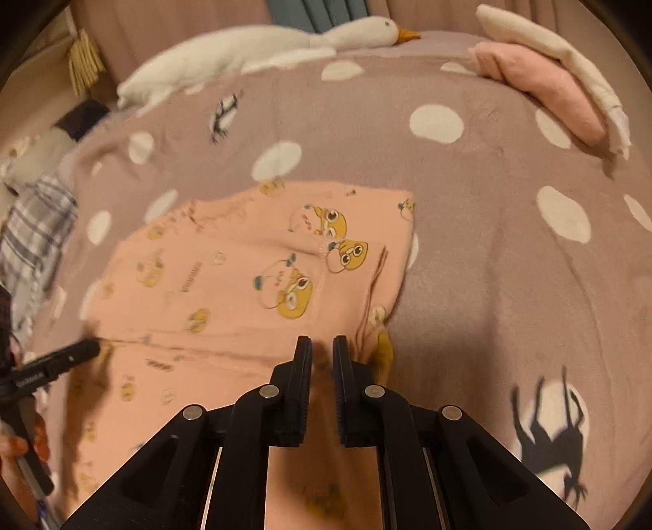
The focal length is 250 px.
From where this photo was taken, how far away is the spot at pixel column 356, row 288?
0.145 m
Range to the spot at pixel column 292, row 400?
0.074 m
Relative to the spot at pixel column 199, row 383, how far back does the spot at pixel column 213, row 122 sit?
0.188 m
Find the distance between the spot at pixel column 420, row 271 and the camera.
0.159 m
